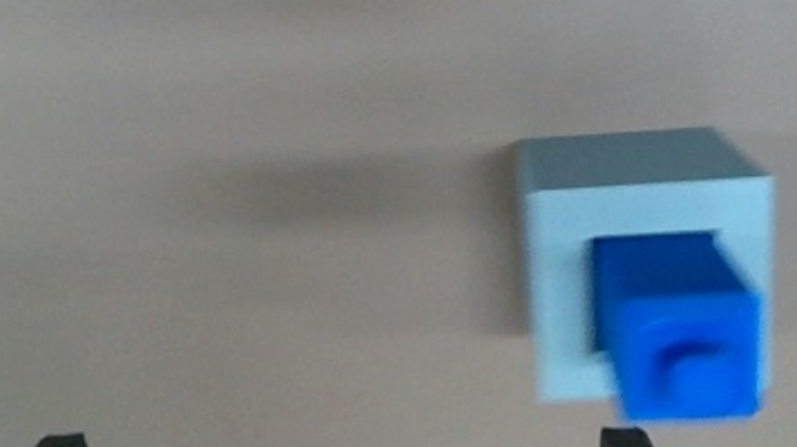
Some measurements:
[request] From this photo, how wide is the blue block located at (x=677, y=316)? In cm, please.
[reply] Somewhere near 6.0 centimetres.
